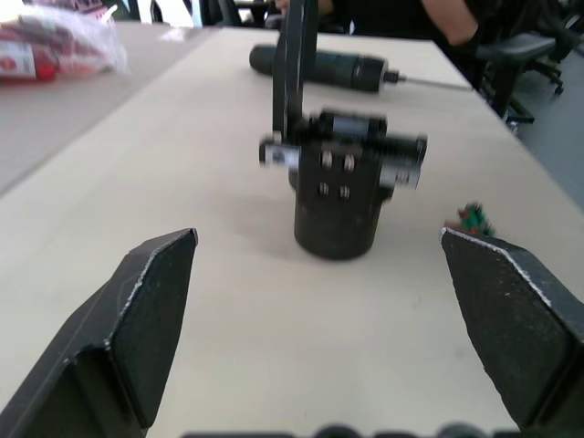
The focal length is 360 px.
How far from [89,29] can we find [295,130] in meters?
0.442

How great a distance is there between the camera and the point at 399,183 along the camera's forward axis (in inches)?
6.49

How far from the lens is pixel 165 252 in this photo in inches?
3.09

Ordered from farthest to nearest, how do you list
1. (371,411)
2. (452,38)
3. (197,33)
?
(452,38) > (197,33) > (371,411)

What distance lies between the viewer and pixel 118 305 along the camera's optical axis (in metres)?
0.062

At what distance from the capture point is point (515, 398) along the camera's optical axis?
0.070m

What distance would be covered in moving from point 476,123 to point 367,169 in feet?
0.847

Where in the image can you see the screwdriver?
(319, 66)

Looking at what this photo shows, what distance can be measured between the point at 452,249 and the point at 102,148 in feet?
0.934

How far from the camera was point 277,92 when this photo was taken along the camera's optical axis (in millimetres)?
159

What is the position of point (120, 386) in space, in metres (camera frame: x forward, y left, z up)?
(0.061, 0.029, -0.029)

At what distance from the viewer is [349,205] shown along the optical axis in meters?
0.169

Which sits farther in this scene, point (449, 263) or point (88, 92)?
point (88, 92)

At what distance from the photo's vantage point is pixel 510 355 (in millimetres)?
70

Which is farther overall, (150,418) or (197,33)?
(197,33)

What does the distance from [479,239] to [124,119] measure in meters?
0.340

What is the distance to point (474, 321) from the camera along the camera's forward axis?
8.4cm

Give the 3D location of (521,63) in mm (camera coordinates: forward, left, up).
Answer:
(803, -532, 346)
